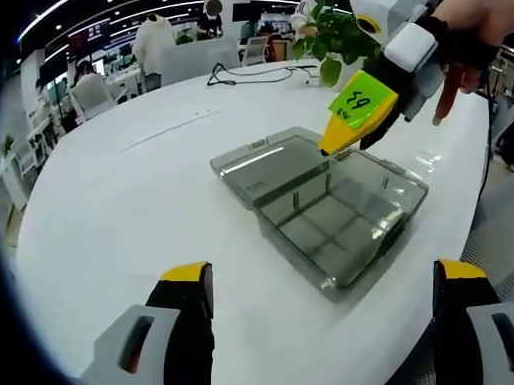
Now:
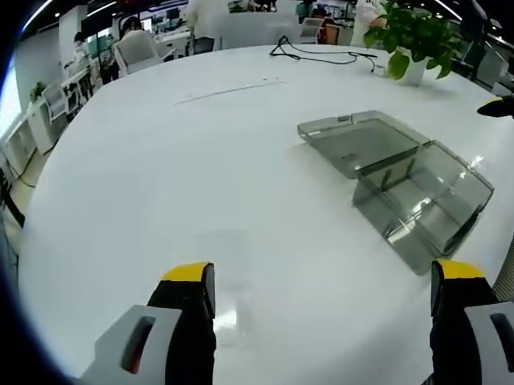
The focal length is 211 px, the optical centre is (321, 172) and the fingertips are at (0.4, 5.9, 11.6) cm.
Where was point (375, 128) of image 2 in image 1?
[292, 147]
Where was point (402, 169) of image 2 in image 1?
[318, 187]
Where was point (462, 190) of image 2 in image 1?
[391, 196]
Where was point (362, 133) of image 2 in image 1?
[276, 156]
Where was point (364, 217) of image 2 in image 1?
[273, 247]
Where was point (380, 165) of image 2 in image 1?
[282, 190]
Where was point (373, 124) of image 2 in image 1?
[292, 142]
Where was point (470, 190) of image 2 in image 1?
[400, 194]
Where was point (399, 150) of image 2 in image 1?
[304, 170]
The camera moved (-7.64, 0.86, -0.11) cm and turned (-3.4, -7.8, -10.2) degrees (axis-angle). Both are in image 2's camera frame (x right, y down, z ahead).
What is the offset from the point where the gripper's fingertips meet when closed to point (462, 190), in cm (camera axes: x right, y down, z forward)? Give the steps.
Same point in image 1: (391, 196)
Lens distortion: too large to triangulate
Estimated depth ≈ 24.8 cm
Right of the camera ≈ 19.9 cm
Down from the camera ≈ 2.6 cm
From the fingertips = (right, down, depth) − fingertips = (19.9, 2.6, 24.8) − (0.4, 5.9, 11.6) = (19.5, -3.3, 13.2) cm
Between the fingers? no
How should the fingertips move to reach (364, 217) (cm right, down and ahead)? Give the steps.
Same point in image 1: (273, 247)
Lens distortion: small
Corrected for the turn = (273, 247) rotated by (3.4, 7.8, 10.2) degrees = (292, 225)
Parallax in x = 292 − 364 = -72 px
Pixels from centre = 292 − 321 = -29 px
Depth = (focal length × move right − pixels from centre × move ahead) ÷ parallax = (211 × (-7.64) − (-29) × (-0.11)) ÷ (-72) = (-1612.04 − 3.19) ÷ (-72) = -1615.23 ÷ (-72) = 22.4 cm
Right of the camera ≈ 4.8 cm
Down from the camera ≈ 5.0 cm
From the fingertips = (right, down, depth) − fingertips = (4.8, 5.0, 22.4) − (0.4, 5.9, 11.6) = (4.4, -0.9, 10.8) cm
Between the fingers? no
